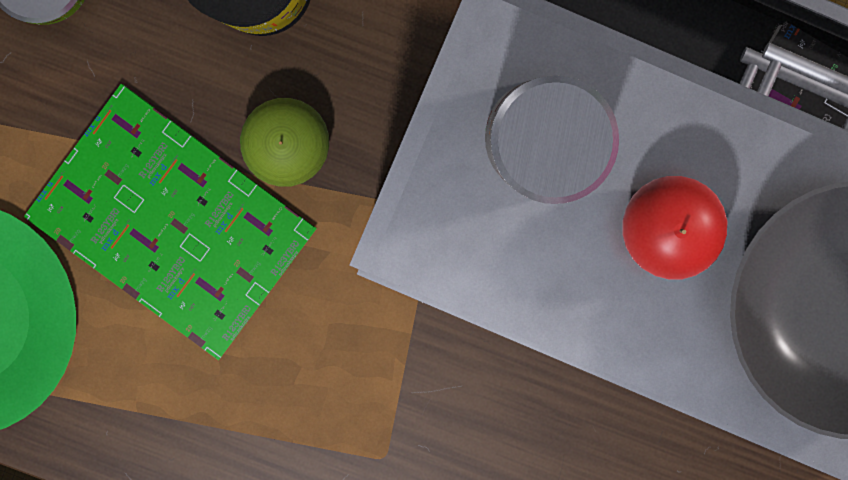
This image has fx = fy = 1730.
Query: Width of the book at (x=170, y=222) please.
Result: 0.5 feet.
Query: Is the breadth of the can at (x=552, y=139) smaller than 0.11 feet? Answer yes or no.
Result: No.
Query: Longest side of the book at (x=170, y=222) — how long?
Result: 0.7 feet.
